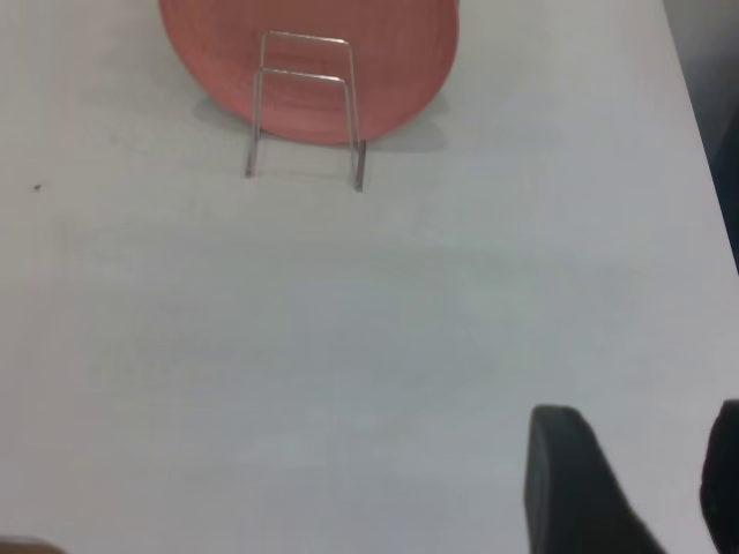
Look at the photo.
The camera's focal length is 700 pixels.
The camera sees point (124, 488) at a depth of 16.4 inches.
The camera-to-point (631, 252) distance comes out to 20.7 inches.
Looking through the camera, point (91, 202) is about 20.4 inches away.
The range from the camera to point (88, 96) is 22.4 inches.
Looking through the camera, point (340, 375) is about 18.2 inches away.
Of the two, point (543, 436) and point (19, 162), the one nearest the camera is point (543, 436).
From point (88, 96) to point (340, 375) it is 12.4 inches.
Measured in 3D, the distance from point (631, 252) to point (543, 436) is 17.7 inches.
